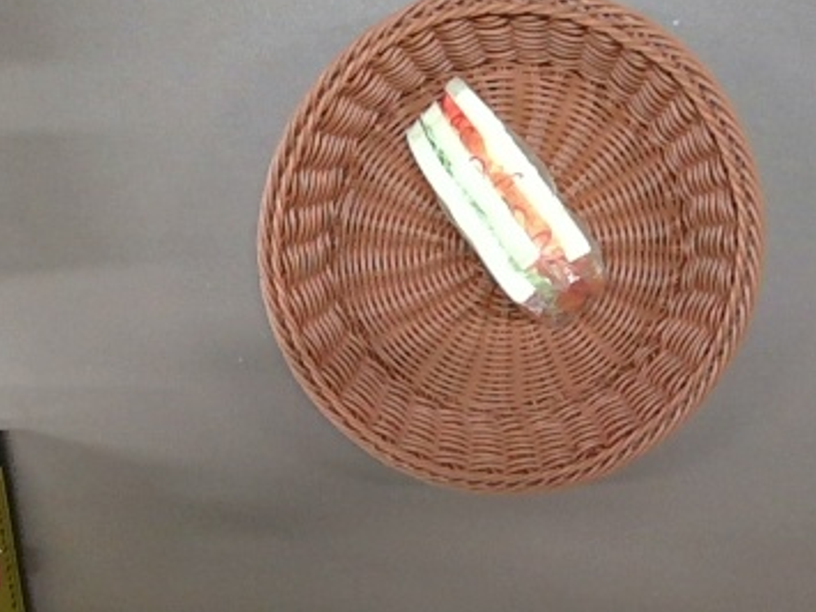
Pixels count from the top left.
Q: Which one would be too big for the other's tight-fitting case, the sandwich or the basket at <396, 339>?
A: The basket.
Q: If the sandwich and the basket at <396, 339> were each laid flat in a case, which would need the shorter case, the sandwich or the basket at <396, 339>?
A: The sandwich.
